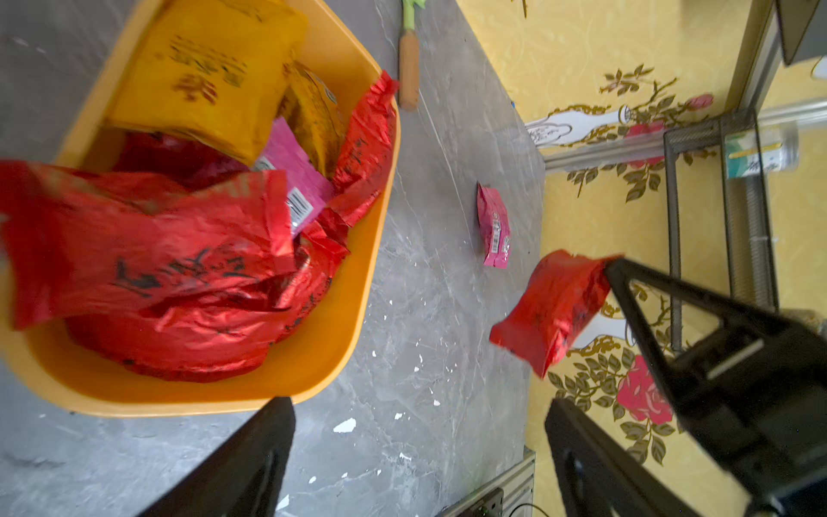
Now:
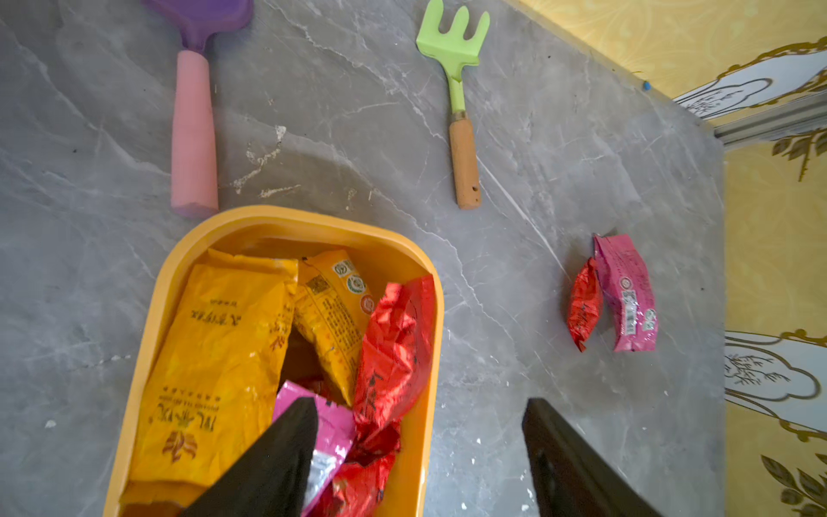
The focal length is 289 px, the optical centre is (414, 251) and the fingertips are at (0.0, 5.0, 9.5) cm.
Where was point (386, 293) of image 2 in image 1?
[375, 83]
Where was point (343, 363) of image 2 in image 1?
[322, 140]
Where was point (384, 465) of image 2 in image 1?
[335, 259]
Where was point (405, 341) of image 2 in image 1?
[387, 123]
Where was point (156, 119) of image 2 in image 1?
out of view
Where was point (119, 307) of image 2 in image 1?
out of view
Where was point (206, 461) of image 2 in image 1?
[227, 112]
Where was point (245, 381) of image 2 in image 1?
[271, 66]
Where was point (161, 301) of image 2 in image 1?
out of view
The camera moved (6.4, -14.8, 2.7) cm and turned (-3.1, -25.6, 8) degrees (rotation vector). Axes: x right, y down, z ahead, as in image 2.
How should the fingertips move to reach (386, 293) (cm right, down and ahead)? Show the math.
Same point in image 1: (375, 83)
Lens distortion: small
Without the rotation = (375, 83) rotated by (3.1, 25.6, -8) degrees = (482, 55)
Disparity in y = 55 − 293 = -238 px
Pixels from centre = 55 − 251 = -196 px
Depth = (focal length × move down − pixels from centre × move ahead) / disparity = (289 × (-14.8) − (-196) × 2.7) / (-238) = (-4277.2 − (-529.2)) / (-238) = -3748 / (-238) = 15.7 cm
Right of the camera ≈ -1.5 cm
Down from the camera ≈ 2.1 cm
Offset = (right, down, depth) − fingertips = (-1.5, 2.1, 15.7) − (0.0, 5.0, 9.5) = (-1.5, -2.9, 6.2) cm
Would closing now pinch that exact spot? no
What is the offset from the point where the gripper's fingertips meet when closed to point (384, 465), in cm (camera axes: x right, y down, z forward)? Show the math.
Same point in image 1: (335, 259)
Lens distortion: small
Without the rotation = (335, 259) rotated by (3.1, 25.6, -8) degrees = (467, 245)
Disparity in y = 245 − 465 = -220 px
Pixels from centre = 245 − 251 = -6 px
Depth = (focal length × move down − pixels from centre × move ahead) / disparity = (289 × (-14.8) − (-6) × 2.7) / (-220) = (-4277.2 − (-16.2)) / (-220) = -4261 / (-220) = 19.4 cm
Right of the camera ≈ -2.0 cm
Down from the camera ≈ 13.5 cm
Offset = (right, down, depth) − fingertips = (-2.0, 13.5, 19.4) − (0.0, 5.0, 9.5) = (-2.0, 8.5, 9.9) cm
Would closing now pinch that exact spot? no
